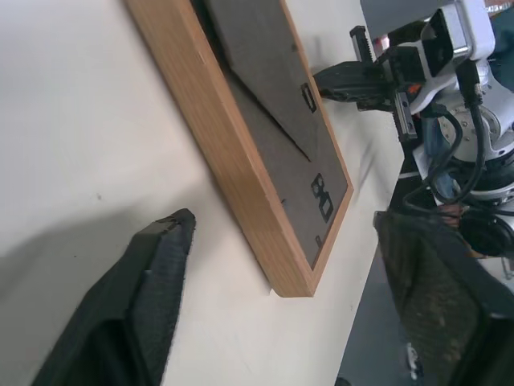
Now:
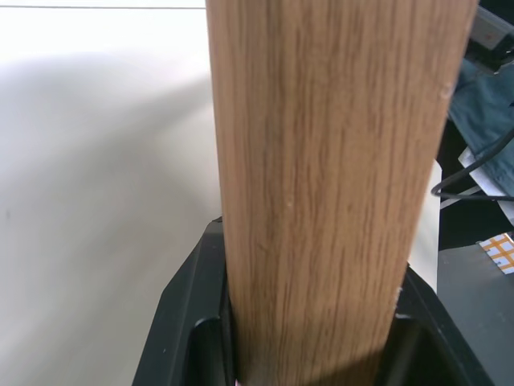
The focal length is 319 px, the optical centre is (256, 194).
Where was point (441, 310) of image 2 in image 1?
on the gripper
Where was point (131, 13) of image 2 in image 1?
out of view
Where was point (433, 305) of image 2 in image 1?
on the gripper
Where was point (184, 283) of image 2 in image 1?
on the gripper
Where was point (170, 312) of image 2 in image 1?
on the gripper
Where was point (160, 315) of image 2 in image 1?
on the gripper
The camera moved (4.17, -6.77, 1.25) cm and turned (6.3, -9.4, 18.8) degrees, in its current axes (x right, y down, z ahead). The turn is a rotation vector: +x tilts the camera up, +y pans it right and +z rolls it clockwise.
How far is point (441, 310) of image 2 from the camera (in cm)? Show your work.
In image 1: it moves with the camera, so can't triangulate
Depth by eye ≈ 6.2 cm
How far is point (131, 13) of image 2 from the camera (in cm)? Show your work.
In image 1: out of view, so can't triangulate
Depth by eye ≈ 27.7 cm
